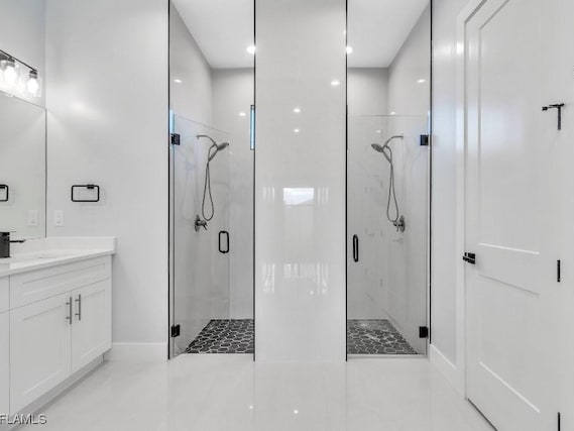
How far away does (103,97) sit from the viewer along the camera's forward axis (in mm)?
2868

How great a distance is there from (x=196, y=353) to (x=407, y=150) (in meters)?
2.54

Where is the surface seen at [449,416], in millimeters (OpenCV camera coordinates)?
(970, 1196, 1944)

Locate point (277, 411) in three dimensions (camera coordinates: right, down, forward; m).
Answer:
(-0.05, 1.20, 2.03)

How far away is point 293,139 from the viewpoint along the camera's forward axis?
2.79 meters

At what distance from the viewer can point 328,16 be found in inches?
109

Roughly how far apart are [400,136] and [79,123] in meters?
2.75

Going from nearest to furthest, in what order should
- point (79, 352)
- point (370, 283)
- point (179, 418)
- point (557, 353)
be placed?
1. point (557, 353)
2. point (179, 418)
3. point (79, 352)
4. point (370, 283)

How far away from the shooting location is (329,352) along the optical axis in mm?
2741

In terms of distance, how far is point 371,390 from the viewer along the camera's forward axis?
2.26 meters

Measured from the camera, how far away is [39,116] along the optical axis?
2.81 m

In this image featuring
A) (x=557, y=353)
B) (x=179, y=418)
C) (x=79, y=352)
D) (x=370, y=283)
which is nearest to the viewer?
(x=557, y=353)

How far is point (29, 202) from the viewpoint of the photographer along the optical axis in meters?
2.69

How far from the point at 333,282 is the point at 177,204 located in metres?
1.50

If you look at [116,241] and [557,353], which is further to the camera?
[116,241]

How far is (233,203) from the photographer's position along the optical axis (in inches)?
135

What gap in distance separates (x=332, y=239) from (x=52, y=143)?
98.4 inches

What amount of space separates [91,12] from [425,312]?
3799 mm

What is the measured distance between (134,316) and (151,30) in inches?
94.7

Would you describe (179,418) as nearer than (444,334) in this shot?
Yes

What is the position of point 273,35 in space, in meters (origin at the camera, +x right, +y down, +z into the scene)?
(-0.11, -1.50, 2.78)

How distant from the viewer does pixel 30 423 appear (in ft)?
6.42
